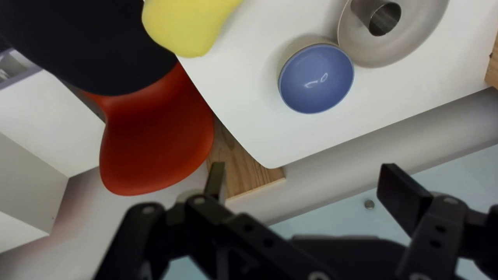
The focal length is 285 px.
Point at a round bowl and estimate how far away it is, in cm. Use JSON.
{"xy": [317, 80], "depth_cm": 62.5}
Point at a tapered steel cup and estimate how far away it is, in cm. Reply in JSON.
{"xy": [376, 16], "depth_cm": 49.3}
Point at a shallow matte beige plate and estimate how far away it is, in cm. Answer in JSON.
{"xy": [420, 23], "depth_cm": 59.7}
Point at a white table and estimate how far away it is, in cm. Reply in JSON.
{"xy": [249, 90], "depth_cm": 66.8}
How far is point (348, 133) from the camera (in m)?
0.84
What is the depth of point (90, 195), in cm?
121.0
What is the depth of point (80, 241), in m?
1.13
